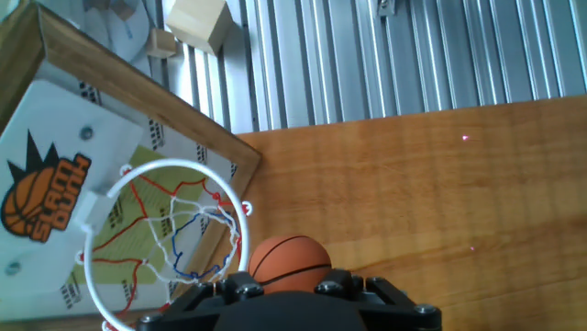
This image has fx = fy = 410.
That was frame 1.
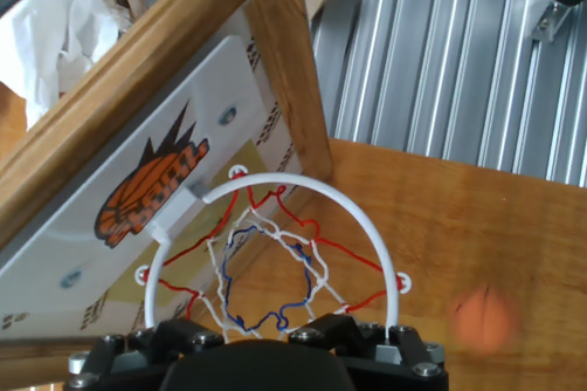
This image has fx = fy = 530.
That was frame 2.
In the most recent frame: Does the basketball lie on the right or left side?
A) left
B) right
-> B) right
